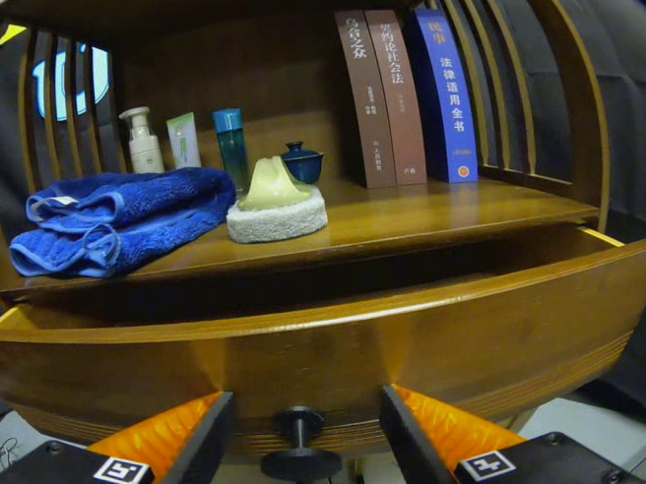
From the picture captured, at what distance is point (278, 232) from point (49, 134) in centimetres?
34.1

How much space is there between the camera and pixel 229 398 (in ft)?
0.384

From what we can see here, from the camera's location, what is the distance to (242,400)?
12.4 centimetres

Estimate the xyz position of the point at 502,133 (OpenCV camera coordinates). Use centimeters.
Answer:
(21.8, -15.4, 32.6)

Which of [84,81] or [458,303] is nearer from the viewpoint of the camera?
[458,303]

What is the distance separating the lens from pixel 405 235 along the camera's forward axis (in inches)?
7.83

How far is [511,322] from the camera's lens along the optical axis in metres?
0.126

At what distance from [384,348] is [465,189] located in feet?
0.857

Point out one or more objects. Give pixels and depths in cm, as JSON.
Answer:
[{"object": "shelf", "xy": [415, 214], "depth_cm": 24.3}, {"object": "towel", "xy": [125, 219], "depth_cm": 20.4}, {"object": "drawer", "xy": [306, 348], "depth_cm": 11.9}, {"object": "sponge", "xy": [277, 214], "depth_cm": 21.6}]

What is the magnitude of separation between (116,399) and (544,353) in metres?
0.226

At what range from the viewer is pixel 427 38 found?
30.0 centimetres

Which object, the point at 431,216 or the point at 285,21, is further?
the point at 285,21

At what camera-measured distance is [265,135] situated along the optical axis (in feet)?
1.639

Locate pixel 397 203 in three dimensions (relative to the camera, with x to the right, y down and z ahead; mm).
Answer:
(68, -41, 288)

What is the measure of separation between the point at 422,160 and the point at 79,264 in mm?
371

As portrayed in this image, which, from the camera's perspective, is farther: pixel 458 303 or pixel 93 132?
pixel 93 132

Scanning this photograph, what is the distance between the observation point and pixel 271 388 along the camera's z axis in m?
0.123

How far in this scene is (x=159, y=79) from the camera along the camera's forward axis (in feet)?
1.461
